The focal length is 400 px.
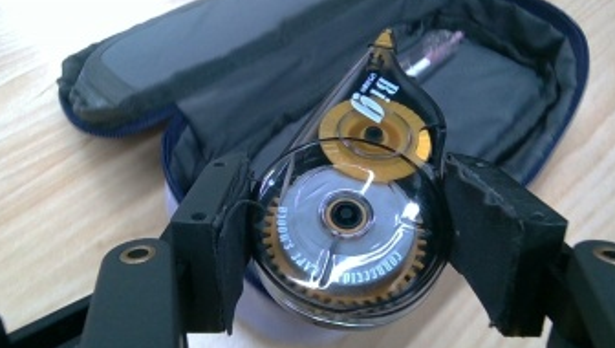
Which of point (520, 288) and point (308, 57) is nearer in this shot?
point (520, 288)

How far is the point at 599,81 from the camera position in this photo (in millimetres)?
248

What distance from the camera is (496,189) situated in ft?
0.259

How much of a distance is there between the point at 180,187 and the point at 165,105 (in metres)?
0.039

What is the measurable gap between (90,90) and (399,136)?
165mm

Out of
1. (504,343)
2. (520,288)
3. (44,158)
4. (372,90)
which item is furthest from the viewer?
(44,158)

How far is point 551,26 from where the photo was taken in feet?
0.691

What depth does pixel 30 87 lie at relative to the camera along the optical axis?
0.736ft

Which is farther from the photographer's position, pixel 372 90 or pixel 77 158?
pixel 77 158

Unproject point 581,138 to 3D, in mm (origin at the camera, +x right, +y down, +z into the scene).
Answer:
(154, -20, 223)

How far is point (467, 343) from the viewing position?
0.528ft

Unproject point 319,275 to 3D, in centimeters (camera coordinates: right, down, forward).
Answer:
(0.3, 2.2, 8.7)

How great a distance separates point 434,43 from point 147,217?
194mm

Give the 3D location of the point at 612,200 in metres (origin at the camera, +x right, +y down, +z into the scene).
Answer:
(0.156, 0.014, 0.201)

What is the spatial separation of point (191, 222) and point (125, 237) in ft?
0.409

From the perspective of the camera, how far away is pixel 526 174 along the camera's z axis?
16.4 centimetres

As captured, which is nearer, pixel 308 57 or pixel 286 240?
pixel 286 240

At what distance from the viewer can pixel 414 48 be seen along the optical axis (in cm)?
24.3

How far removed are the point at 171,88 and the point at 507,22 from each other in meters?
0.190

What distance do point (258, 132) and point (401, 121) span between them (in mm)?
115

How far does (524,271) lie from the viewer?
0.071 meters

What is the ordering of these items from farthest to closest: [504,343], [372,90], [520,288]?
[504,343] > [372,90] > [520,288]

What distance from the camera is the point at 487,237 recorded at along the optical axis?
0.258 feet
